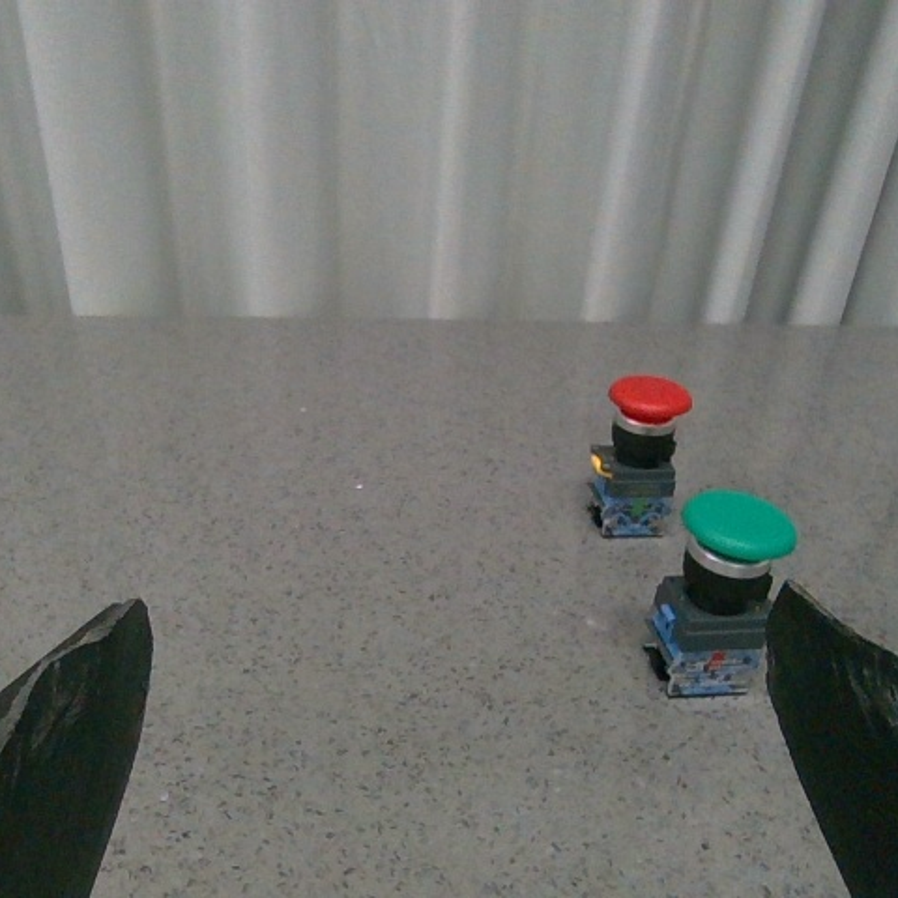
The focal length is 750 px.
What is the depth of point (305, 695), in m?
0.290
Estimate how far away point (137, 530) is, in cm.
38.7
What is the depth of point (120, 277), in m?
0.670
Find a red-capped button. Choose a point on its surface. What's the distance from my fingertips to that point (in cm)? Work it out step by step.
Where the fingertips would meet: pixel (453, 595), depth ≈ 10.2 cm
Red-capped button: pixel (650, 401), depth ≈ 35.1 cm
Ahead = object depth - fingertip depth = 35.1 - 10.2 = 24.9 cm
Right of the fingertips ≈ 11.8 cm
Down from the fingertips ≈ -4.6 cm
Straight-line distance = √(ahead² + right² + down²) = √(24.9² + 11.8² + (-4.6)²) = 27.9 cm
